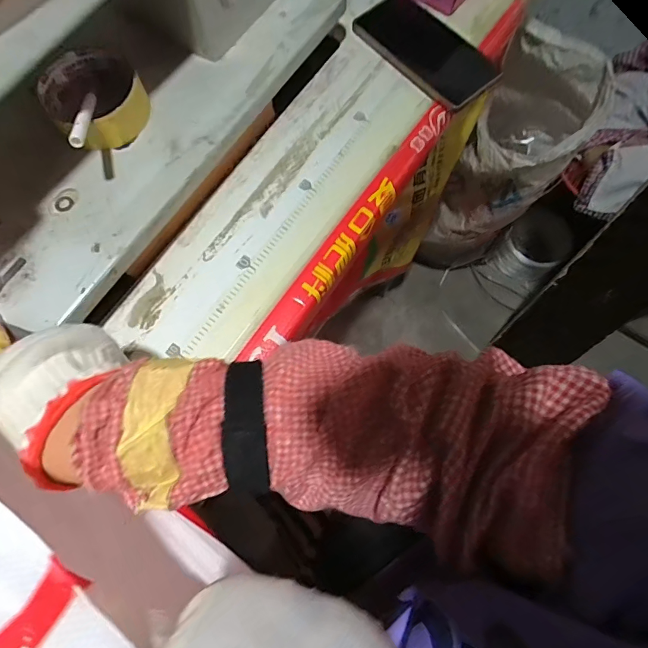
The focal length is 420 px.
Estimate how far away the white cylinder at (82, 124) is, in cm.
31.6
